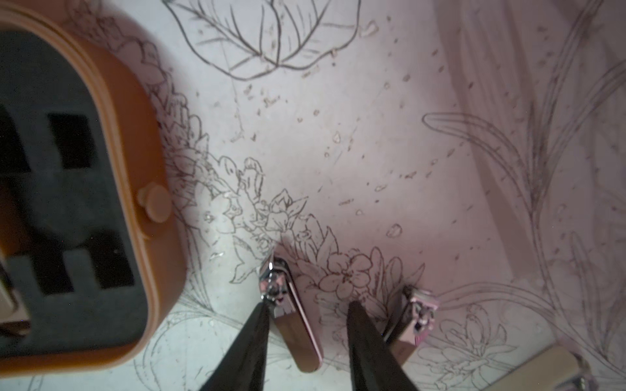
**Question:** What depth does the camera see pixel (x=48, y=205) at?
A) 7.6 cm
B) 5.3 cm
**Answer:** A

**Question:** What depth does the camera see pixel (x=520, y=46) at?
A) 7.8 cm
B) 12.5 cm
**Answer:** A

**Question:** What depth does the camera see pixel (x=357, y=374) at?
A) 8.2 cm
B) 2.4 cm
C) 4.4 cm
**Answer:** A

